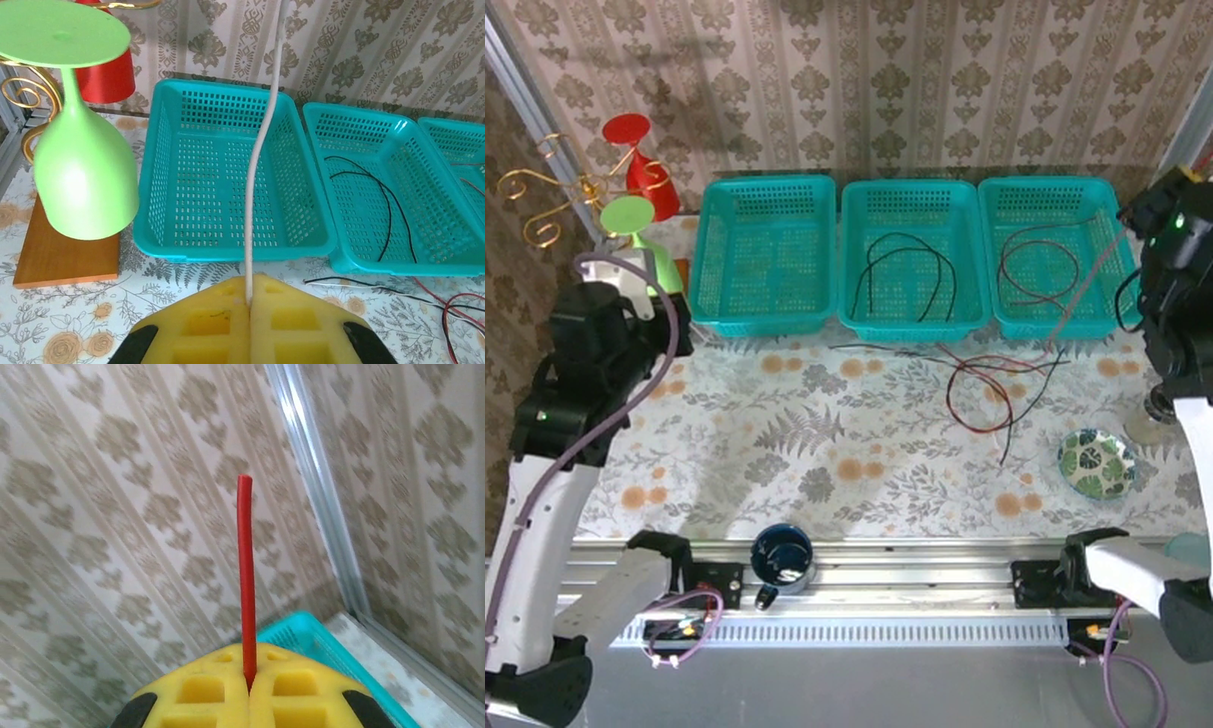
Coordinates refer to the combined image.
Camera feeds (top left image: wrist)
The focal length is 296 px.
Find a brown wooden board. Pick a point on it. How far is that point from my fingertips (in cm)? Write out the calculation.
Where the fingertips would meet: at (250, 290), depth ≈ 9.4 cm
Brown wooden board: at (61, 261), depth ≈ 38.8 cm
Forward = object depth − fingertip depth = 38.8 − 9.4 = 29.4 cm
Right of the fingertips ≈ -24.5 cm
Down from the fingertips ≈ 7.1 cm
Distance = √(forward² + right² + down²) = √(29.4² + (-24.5)² + 7.1²) = 38.9 cm
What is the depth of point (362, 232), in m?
0.542
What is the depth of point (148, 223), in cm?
36.8
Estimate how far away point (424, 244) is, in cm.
54.1
